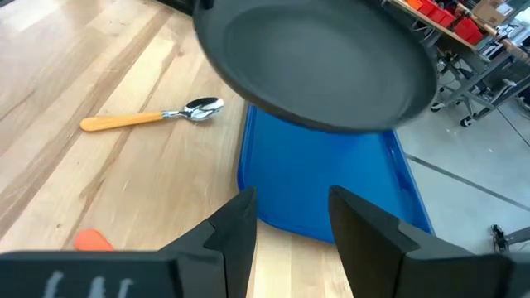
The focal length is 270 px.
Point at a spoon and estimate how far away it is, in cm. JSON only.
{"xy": [203, 108], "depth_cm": 40.7}
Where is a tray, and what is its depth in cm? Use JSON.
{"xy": [296, 160], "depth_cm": 45.3}
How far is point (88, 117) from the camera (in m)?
0.331
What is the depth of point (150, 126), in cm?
36.3
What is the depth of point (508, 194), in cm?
295.6
